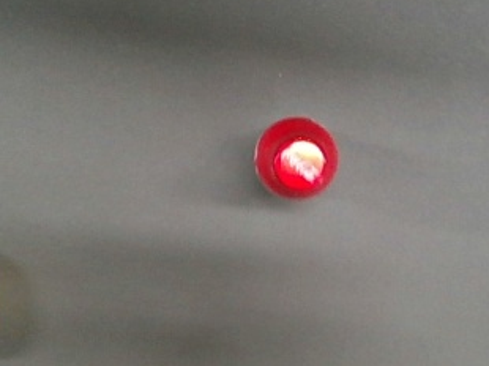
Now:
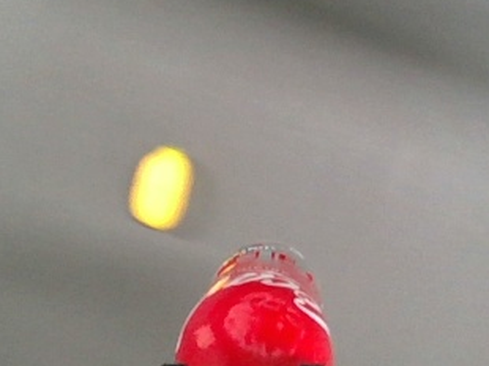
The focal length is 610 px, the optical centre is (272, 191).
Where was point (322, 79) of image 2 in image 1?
[129, 108]
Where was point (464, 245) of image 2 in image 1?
[373, 283]
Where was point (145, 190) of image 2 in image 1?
out of view
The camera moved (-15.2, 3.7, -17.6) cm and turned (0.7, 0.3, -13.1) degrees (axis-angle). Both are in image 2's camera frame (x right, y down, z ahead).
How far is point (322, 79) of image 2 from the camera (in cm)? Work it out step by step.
Match in image 1: (129, 108)
Lens distortion: small
Corrected for the turn = (129, 108) rotated by (-0.7, -0.3, 13.1) degrees = (148, 85)
Disparity in x = 148 - 322 = -174 px
Pixels from centre = 148 - 272 = -124 px
Depth = (focal length × move right - pixels from centre × move ahead) / disparity = (610 × (-15.2) - (-124) × (-17.6)) / (-174) = (-9272 - 2182.4) / (-174) = -11454.4 / (-174) = 65.8 cm
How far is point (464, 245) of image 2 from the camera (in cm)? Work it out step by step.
Match in image 1: (373, 283)
Lens distortion: small
Corrected for the turn = (373, 283) rotated by (-0.7, -0.3, 13.1) degrees = (346, 311)
Disparity in x = 346 - 464 = -118 px
Pixels from centre = 346 - 272 = 74 px
Depth = (focal length × move right - pixels from centre × move ahead) / disparity = (610 × (-15.2) - 74 × (-17.6)) / (-118) = (-9272 - (-1302.4)) / (-118) = -7969.6 / (-118) = 67.5 cm
